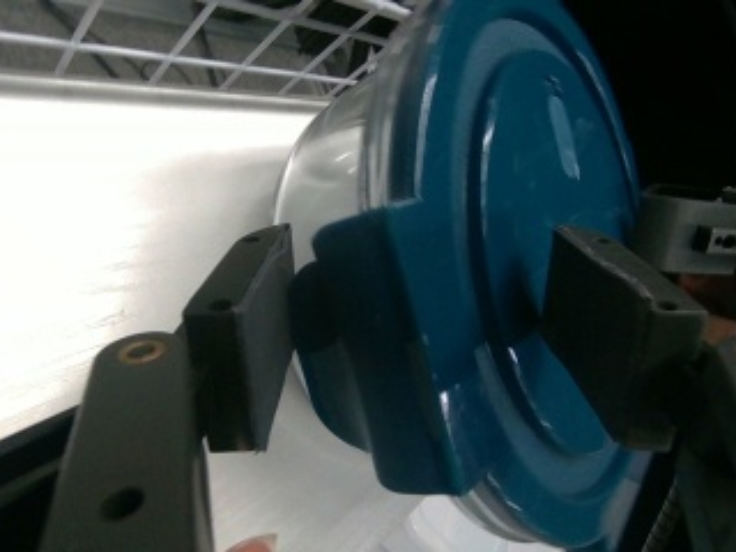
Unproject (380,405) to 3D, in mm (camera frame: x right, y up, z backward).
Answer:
(2, -24, -93)

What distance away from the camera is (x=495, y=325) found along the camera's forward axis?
100 mm

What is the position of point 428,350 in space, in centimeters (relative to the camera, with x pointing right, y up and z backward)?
(1.1, -1.3, -8.6)

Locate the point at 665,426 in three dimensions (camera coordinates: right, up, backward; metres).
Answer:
(0.050, -0.025, -0.081)

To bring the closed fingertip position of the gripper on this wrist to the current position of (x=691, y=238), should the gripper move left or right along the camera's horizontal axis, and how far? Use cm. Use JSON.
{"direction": "right", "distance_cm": 9.5}

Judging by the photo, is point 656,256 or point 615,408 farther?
point 656,256

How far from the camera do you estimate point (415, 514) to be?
1.197ft

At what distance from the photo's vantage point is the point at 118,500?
0.173ft

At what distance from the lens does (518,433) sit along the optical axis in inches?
4.22

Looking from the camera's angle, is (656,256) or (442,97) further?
(656,256)

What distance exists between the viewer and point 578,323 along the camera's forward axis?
95 millimetres

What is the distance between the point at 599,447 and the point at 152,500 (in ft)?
0.40

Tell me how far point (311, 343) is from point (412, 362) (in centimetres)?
2.8

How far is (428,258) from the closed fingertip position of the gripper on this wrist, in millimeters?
25

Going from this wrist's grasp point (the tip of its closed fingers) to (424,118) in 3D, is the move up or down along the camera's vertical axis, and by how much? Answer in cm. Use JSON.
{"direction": "up", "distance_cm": 2.2}

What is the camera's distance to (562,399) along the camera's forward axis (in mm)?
121

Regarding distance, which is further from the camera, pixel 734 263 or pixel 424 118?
pixel 734 263

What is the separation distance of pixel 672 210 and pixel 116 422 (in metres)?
0.16

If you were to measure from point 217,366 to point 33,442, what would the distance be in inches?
0.99

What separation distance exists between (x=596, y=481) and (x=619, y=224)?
0.09 metres

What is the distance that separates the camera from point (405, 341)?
87 millimetres

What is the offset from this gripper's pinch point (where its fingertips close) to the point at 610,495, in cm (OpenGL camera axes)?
(5.6, -6.4, -2.4)

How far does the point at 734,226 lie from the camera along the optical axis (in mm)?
162

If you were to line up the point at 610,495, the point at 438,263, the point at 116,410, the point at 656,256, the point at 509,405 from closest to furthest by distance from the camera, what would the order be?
1. the point at 116,410
2. the point at 438,263
3. the point at 509,405
4. the point at 610,495
5. the point at 656,256

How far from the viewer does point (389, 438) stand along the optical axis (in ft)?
0.31

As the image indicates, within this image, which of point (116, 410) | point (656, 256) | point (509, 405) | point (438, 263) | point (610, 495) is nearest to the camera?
point (116, 410)

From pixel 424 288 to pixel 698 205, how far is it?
12.1 cm
